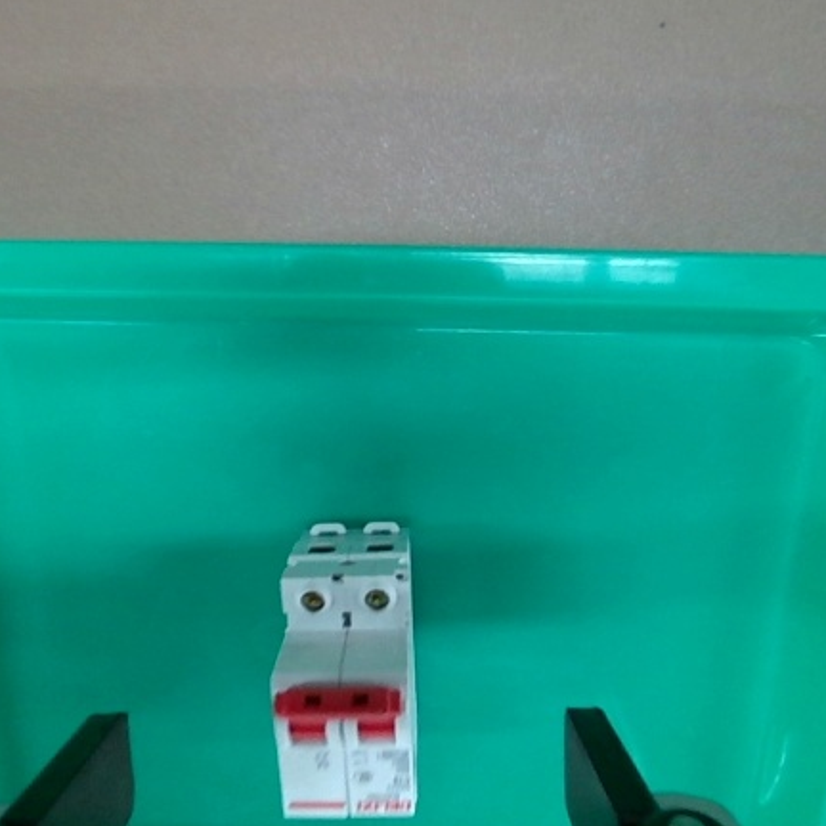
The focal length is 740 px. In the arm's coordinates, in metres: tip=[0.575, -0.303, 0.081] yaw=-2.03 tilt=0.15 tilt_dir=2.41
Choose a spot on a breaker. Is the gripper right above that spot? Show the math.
Breaker: pixel (347, 654)
Spot straight below the gripper: (355, 674)
Gap right in the image: about -0.003 m
Gap up in the image: about 0.000 m
Image right, in the arm's axes = (cos(yaw), sin(yaw)) = (cos(-2.03), sin(-2.03)) = (-0.443, -0.896)
Image up, in the arm's axes = (-sin(yaw), cos(yaw)) = (0.896, -0.443)
Move = gap right * image right + gap up * image up = -0.003 * (-0.443, -0.896) + 0.000 * (0.896, -0.443) = (0.001, 0.003) m
Target = tip + move = (0.575, -0.303) + (0.001, 0.003) = (0.576, -0.300) m
Distance to move = sqrt(0.001^2 + 0.003^2) = 0.003 m
Lined up (within 0.02 m)? 0.003 < 0.02, so yes
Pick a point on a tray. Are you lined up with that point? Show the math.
Tray: pixel (735, 469)
Spot straight below the gripper: (355, 674)
Gap right in the image: about 0.116 m
Gap up in the image: about 0.035 m
Image right, in the arm's axes = (cos(yaw), sin(yaw)) = (cos(-2.03), sin(-2.03)) = (-0.443, -0.896)
Image up, in the arm's axes = (-sin(yaw), cos(yaw)) = (0.896, -0.443)
Move = gap right * image right + gap up * image up = 0.116 * (-0.443, -0.896) + 0.035 * (0.896, -0.443) = (-0.020, -0.119) m
Target = tip + move = (0.575, -0.303) + (-0.020, -0.119) = (0.555, -0.422) m
Distance to move = sqrt((-0.020)^2 + (-0.119)^2) = 0.121 m
Lined up (within 0.02 m)? 0.121 >= 0.02, so no
